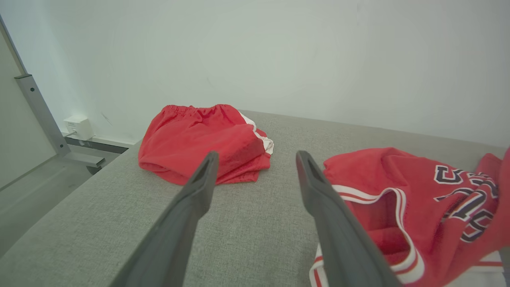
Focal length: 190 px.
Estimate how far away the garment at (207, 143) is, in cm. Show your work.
Actual span ≈ 20.9 cm
Endpoints: (141, 145), (273, 143)
Apparent span = √((273 - 141)² + (145 - 143)²) = 132 px
Depth = focal length × actual span / apparent span = 190 × 20.9 / 132 = 30.1 cm
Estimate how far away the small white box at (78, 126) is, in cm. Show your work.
Actual span ≈ 10.7 cm
Endpoints: (74, 115), (83, 140)
Apparent span = √((83 - 74)² + (140 - 115)²) = 27 px
Depth = focal length × actual span / apparent span = 190 × 10.7 / 27 = 75.3 cm
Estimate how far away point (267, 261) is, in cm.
18.0
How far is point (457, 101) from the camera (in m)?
0.512
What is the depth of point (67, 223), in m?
0.209
